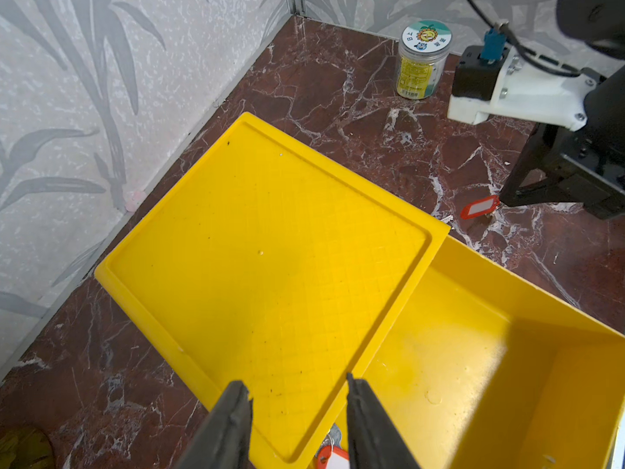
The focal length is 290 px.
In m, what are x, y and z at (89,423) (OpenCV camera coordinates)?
(-0.304, 0.240, 0.387)

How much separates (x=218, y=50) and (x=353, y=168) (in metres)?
0.373

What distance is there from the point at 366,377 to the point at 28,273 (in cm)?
52.1

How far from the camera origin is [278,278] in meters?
0.210

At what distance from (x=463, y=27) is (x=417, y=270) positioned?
0.628m

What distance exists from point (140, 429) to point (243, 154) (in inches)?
14.60

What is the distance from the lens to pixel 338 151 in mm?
523

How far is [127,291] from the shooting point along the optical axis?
212 millimetres

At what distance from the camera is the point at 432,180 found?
483mm

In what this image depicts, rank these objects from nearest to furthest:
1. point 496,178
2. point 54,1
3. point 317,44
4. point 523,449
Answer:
point 523,449
point 54,1
point 496,178
point 317,44

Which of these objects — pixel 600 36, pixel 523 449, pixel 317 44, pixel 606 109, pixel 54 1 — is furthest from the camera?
pixel 317 44

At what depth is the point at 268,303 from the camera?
20.4cm

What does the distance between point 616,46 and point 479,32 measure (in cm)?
58.4

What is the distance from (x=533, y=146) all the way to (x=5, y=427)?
667 mm

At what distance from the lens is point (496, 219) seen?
448mm

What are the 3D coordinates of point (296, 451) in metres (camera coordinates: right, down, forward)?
(-0.010, 0.116, 0.170)

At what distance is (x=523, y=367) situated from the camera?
242mm

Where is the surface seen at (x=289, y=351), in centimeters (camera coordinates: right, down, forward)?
(-1.5, 7.1, 19.1)

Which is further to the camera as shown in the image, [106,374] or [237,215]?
[106,374]

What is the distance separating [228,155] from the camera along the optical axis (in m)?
0.256

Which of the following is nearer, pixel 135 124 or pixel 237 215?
pixel 237 215

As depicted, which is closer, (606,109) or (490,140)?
(606,109)

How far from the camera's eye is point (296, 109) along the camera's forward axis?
57.1cm
